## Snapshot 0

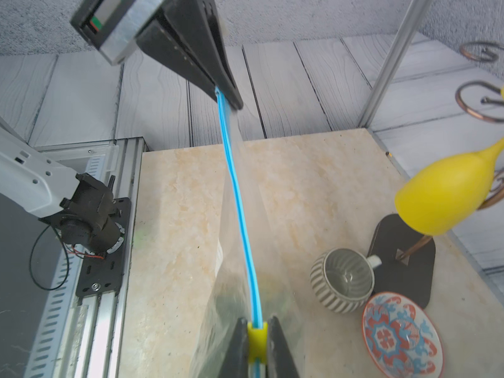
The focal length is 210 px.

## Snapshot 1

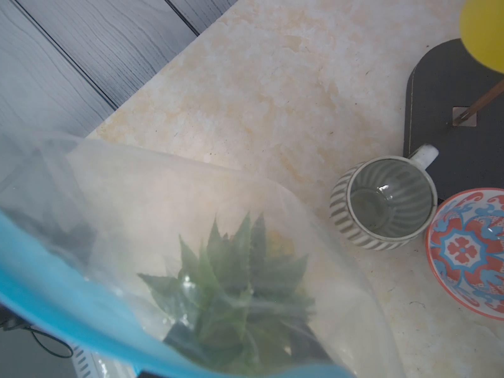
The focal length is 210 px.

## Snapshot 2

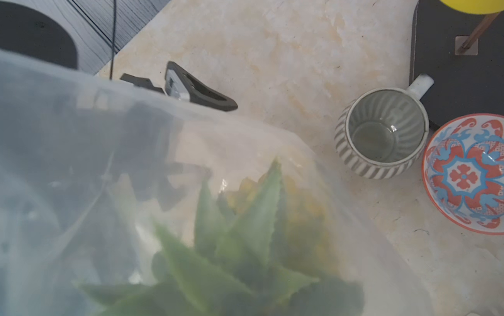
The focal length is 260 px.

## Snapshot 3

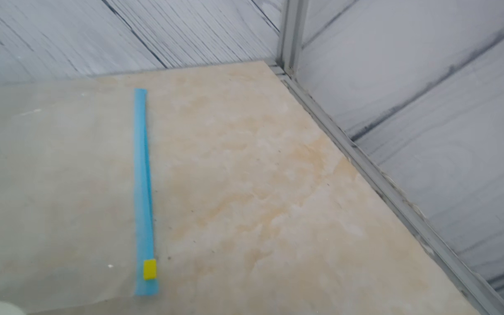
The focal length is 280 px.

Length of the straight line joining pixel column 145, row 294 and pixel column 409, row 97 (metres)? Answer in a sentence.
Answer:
The direct distance between pixel column 145, row 294 and pixel column 409, row 97 works out to 0.320m.
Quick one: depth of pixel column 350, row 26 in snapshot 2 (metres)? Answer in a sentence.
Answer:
By my estimate, pixel column 350, row 26 in snapshot 2 is 0.395m from the camera.
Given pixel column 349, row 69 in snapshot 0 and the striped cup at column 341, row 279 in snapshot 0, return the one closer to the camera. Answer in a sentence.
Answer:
Between pixel column 349, row 69 in snapshot 0 and the striped cup at column 341, row 279 in snapshot 0, the one closer to the camera is the striped cup at column 341, row 279 in snapshot 0.
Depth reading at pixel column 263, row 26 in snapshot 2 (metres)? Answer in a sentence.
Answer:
Pixel column 263, row 26 in snapshot 2 sits 0.432m from the camera.
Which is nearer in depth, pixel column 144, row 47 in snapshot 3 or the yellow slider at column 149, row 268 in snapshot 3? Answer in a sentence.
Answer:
In the comparison between pixel column 144, row 47 in snapshot 3 and the yellow slider at column 149, row 268 in snapshot 3, the closer to the camera is the yellow slider at column 149, row 268 in snapshot 3.
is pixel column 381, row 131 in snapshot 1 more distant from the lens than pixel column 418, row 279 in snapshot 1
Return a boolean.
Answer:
true
